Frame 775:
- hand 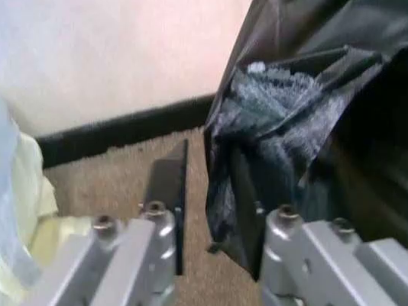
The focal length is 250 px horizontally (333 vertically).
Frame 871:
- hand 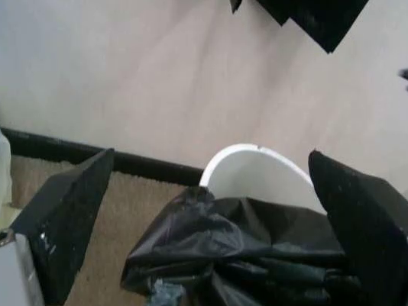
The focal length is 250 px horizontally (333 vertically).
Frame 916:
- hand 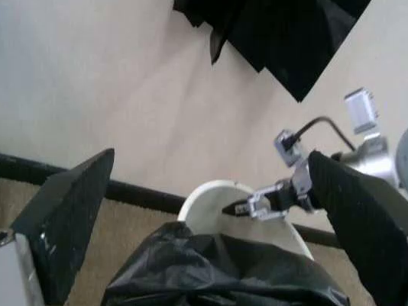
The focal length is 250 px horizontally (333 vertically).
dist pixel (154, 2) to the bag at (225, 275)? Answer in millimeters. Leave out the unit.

341

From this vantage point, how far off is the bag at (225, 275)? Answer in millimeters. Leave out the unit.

281

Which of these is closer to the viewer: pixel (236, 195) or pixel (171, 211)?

pixel (236, 195)

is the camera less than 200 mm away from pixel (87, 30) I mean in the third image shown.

no

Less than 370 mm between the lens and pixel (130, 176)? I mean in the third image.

no

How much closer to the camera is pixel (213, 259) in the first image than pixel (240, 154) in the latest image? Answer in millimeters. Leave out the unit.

292

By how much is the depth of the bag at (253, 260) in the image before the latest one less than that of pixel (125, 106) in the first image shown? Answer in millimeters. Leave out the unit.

178

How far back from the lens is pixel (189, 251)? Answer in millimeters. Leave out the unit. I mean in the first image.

359

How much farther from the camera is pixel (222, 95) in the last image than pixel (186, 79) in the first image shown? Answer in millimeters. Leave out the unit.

97

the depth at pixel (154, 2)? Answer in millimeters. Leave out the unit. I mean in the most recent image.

415

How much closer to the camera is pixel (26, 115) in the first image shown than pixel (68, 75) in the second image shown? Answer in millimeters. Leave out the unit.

61

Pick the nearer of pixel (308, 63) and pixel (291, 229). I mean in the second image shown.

pixel (291, 229)

